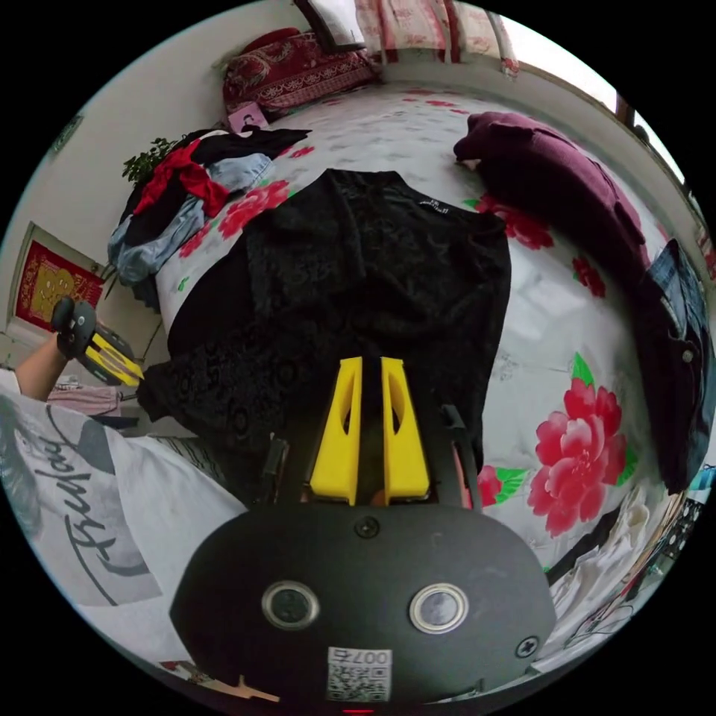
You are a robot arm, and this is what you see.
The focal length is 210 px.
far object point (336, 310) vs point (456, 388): point (336, 310)
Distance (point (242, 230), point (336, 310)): 14.4 inches
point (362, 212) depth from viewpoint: 12.7 inches
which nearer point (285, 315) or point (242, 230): point (285, 315)
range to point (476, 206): 11.3 inches
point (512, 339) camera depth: 9.2 inches
